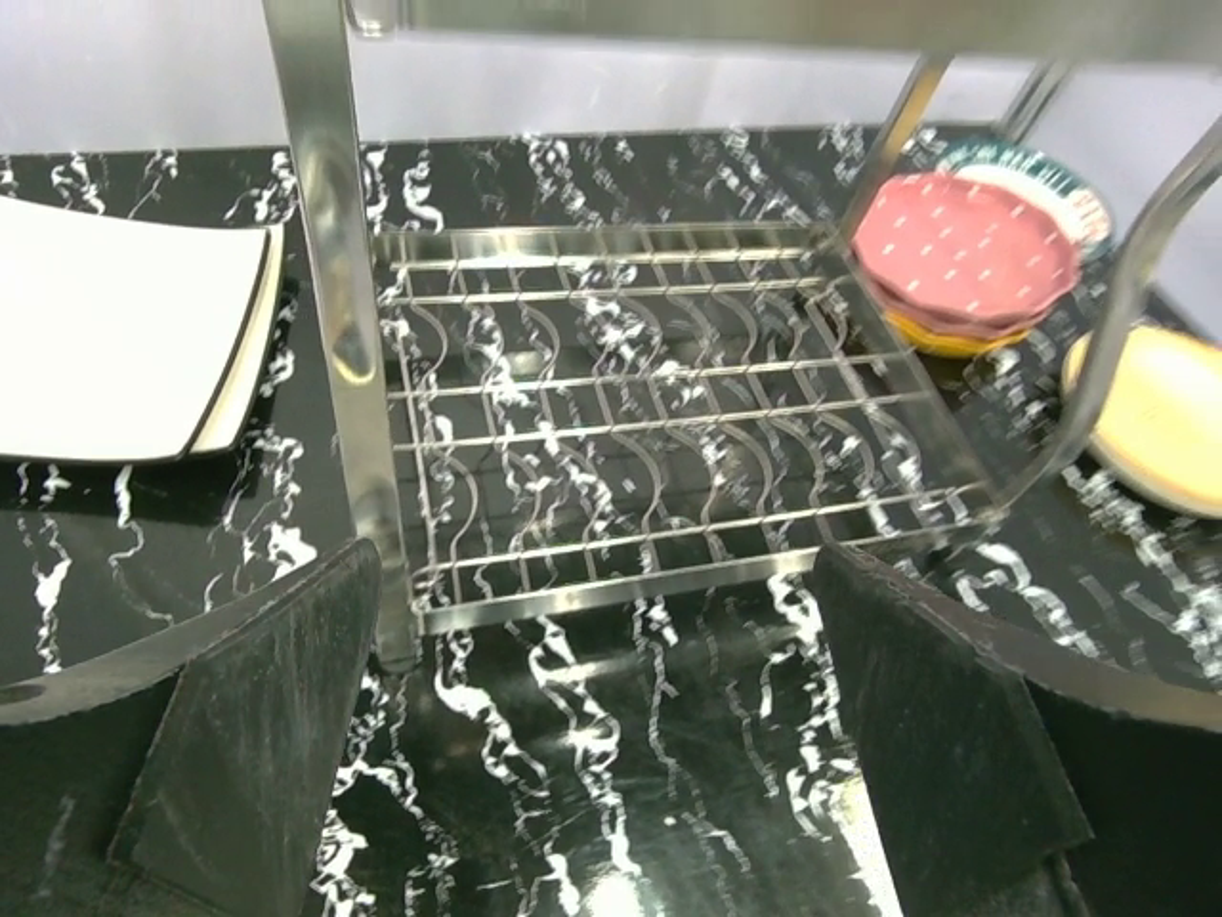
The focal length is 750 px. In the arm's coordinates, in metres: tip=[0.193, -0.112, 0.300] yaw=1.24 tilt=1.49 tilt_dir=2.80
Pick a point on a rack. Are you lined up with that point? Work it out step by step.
Rack: pixel (617, 419)
Spot straight below the gripper: (510, 828)
Error right in the image ≈ 0.055 m
Error up in the image ≈ 0.278 m
Image right, in the arm's axes = (cos(yaw), sin(yaw)) = (cos(1.24), sin(1.24)) = (0.325, 0.946)
Image up, in the arm's axes = (-sin(yaw), cos(yaw)) = (-0.946, 0.325)
Move = error right · image right + error up · image up = 0.055 · (0.325, 0.946) + 0.278 · (-0.946, 0.325) = (-0.245, 0.142) m
Target = tip + move = (0.193, -0.112) + (-0.245, 0.142) = (-0.052, 0.030) m
Distance to move = √((-0.245)² + 0.142²) = 0.283 m
Lined up (within 0.02 m)? 0.283 ≥ 0.02, so no
